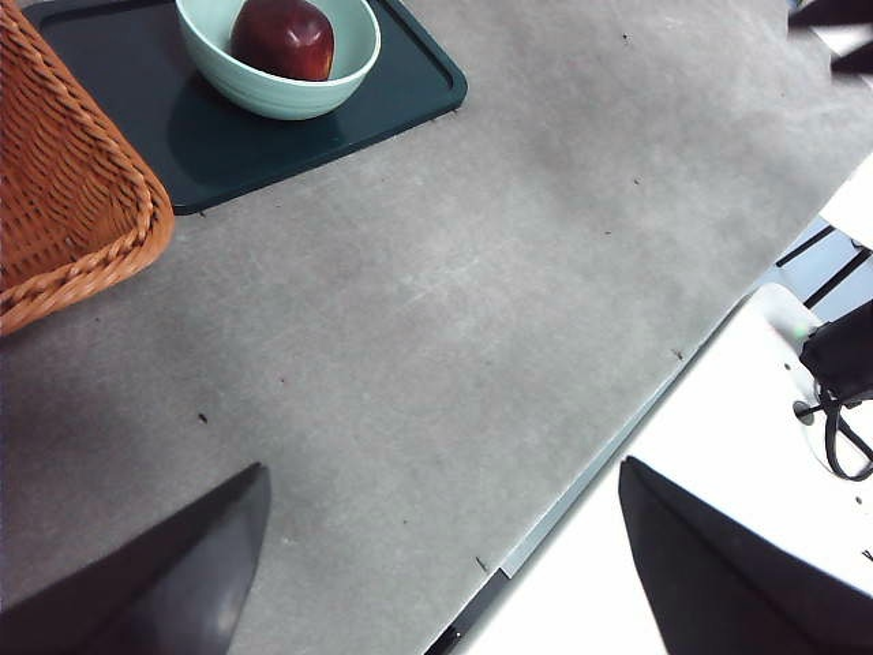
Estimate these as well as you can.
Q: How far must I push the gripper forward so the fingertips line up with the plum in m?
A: 0.294 meters in the pointing direction.
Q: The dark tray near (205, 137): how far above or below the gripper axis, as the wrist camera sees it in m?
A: 0.048 meters up in the tool frame.
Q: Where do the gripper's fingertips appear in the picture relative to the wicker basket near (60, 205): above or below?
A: In the picture, the gripper's fingertips are below the wicker basket near (60, 205).
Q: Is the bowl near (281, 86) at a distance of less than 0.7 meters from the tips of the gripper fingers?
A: yes
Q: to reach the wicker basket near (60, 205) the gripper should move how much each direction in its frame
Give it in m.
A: Approximately 0.191 meters to the left, 0.021 meters up and 0.203 meters forward.
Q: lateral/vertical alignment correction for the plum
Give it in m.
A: About 0.096 meters to the left and 0.103 meters up.
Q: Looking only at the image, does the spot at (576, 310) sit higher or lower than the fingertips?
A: In the image, the spot at (576, 310) appears higher than the fingertips.
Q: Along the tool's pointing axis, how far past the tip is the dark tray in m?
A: 0.287 meters.
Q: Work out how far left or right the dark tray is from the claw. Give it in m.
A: That's 0.147 meters to the left.
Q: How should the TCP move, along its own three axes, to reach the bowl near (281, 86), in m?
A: Measured from the fingertips in the tool frame, the bowl near (281, 86) lies 0.092 meters to the left, 0.076 meters up and 0.265 meters forward.
